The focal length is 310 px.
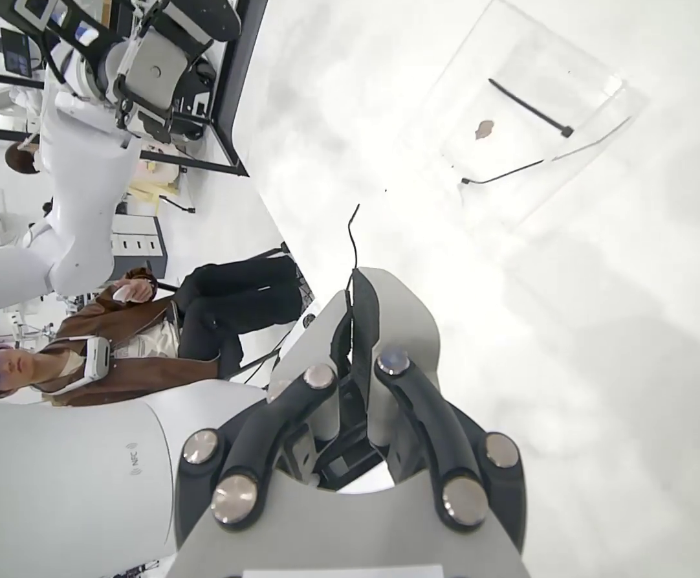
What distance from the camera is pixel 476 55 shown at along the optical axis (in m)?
0.20

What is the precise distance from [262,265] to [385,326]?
110.1cm

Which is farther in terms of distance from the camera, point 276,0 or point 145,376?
point 145,376

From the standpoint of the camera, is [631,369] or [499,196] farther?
[499,196]

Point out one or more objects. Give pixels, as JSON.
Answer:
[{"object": "spare ties", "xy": [528, 109]}, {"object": "clear tray", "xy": [623, 89]}, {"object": "zip tie", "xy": [352, 236]}]

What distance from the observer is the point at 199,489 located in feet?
0.21

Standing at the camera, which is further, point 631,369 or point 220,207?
point 220,207

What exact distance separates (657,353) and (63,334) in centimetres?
145.7

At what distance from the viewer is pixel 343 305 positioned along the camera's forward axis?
0.377 feet

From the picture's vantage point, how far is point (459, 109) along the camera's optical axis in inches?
8.51

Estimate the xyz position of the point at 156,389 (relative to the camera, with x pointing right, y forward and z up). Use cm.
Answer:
(-65.5, 108.9, -33.9)

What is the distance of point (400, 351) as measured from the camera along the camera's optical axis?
3.38 inches

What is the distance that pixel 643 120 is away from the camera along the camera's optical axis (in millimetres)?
139

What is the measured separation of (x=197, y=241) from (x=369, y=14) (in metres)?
2.33

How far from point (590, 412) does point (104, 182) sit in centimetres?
56.3

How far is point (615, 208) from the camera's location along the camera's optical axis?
15.6cm

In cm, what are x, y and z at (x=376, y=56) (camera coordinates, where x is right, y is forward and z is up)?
(2.3, 26.8, 21.7)

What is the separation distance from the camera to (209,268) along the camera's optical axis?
3.616ft
